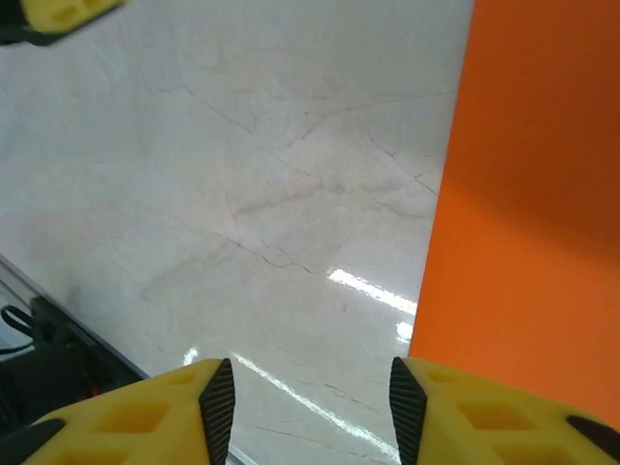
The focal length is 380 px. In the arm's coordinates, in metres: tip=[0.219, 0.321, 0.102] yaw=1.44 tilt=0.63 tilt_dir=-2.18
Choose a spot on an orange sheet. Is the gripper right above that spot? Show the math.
Orange sheet: at (519, 307)
Going straight down, the gripper lands at: (425, 277)
Offset right in the picture ≈ 0.038 m
Offset up in the picture ≈ -0.007 m
Picture right, in the arm's axes = (cos(yaw), sin(yaw)) = (cos(1.44), sin(1.44)) = (0.130, 0.991)
Picture up, in the arm's axes = (-sin(yaw), cos(yaw)) = (-0.991, 0.130)
Move = offset right · picture right + offset up · picture up = 0.038 · (0.130, 0.991) + (-0.007) · (-0.991, 0.130) = (0.012, 0.037) m
Goal = tip + move = (0.219, 0.321) + (0.012, 0.037) = (0.231, 0.358) m
Length of the move = √(0.012² + 0.037²) = 0.039 m
Lined up (within 0.02 m)? 0.039 ≥ 0.02, so no
